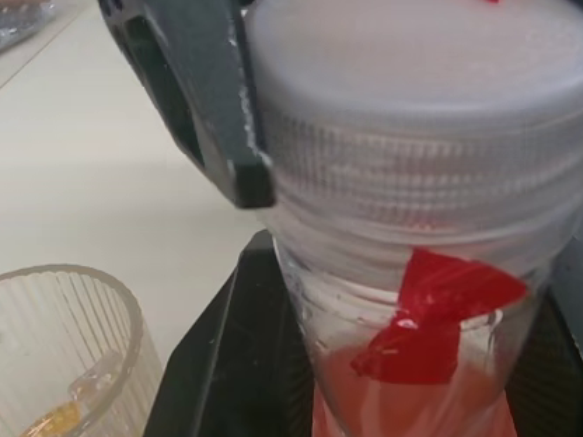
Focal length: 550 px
Please identify which of the point at column 349, row 327 and the point at column 59, row 44 is nearest the camera.
The point at column 349, row 327
Please identify which of the point at column 201, row 356 and the point at column 3, row 348 is nearest the camera.
The point at column 201, row 356
The point at column 276, row 297 — depth?
65 millimeters
Looking at this photo, what's the depth of the point at column 303, row 425?
65 millimeters
Where along the depth axis is the point at column 257, row 308, counting from the camera?
64 millimeters
